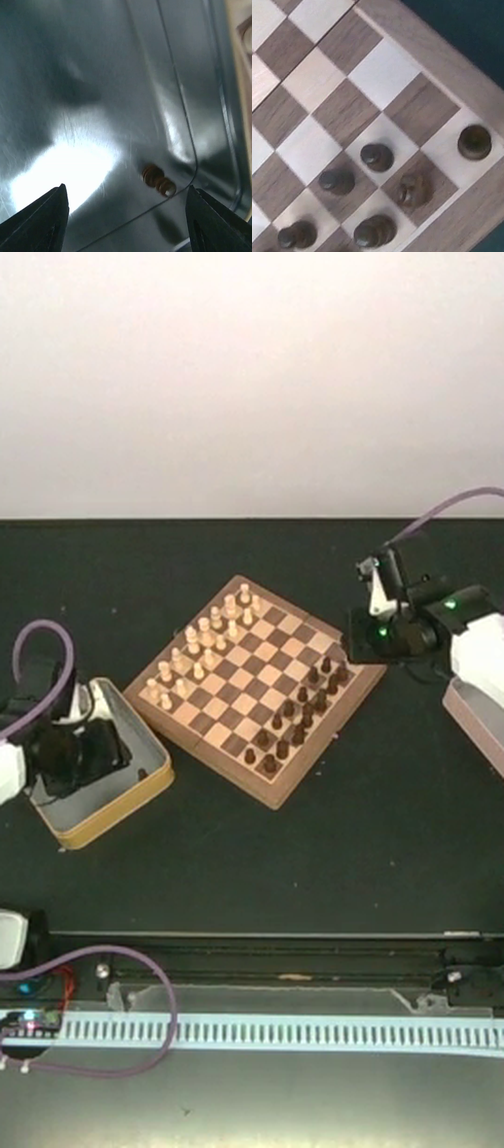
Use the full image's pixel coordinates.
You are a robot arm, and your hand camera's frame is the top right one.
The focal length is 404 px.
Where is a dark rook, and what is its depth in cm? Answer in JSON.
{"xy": [474, 141], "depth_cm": 18.1}
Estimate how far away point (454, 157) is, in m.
0.213
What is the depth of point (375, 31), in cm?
23.2
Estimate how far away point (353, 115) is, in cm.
23.1
